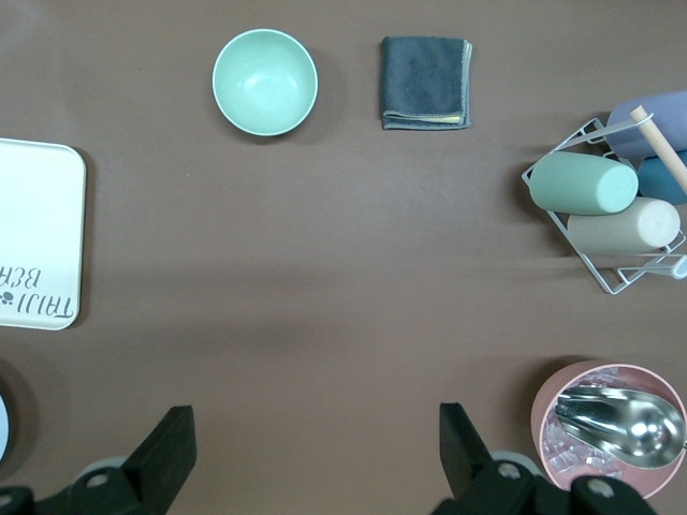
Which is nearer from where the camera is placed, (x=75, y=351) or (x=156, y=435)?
(x=156, y=435)

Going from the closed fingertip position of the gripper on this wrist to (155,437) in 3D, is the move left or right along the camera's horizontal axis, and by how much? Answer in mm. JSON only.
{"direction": "left", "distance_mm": 47}

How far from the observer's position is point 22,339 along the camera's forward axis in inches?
23.90

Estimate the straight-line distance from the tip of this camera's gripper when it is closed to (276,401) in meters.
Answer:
0.49

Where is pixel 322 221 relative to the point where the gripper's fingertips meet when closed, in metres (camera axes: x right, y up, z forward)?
(-0.023, 0.114, 0.437)

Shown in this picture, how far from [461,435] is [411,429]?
548 mm

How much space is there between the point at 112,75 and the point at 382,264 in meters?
0.47

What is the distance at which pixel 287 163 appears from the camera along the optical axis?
59.3 centimetres

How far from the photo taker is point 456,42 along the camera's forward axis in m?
0.57

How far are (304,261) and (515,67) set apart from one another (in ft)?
1.35

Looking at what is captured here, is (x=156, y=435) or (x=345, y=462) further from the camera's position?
(x=345, y=462)

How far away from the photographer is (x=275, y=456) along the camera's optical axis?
62.7cm

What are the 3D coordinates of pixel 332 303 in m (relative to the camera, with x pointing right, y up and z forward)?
(-0.020, -0.064, 0.611)

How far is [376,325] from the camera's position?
0.61m

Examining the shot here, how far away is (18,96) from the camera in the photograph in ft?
1.90

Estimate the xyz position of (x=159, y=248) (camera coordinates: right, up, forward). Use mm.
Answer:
(-271, 16, 600)

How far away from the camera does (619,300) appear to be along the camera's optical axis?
61.9cm

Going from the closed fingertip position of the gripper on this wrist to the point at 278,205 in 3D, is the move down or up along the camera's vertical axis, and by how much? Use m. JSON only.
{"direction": "up", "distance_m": 0.137}

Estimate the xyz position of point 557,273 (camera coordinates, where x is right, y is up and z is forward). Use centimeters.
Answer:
(31.4, -2.1, 61.4)

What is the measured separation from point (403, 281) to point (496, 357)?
184 millimetres

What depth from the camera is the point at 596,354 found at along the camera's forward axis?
0.62 meters

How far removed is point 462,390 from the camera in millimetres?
625

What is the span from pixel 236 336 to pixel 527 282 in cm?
43.8

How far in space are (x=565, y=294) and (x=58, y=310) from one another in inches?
29.42
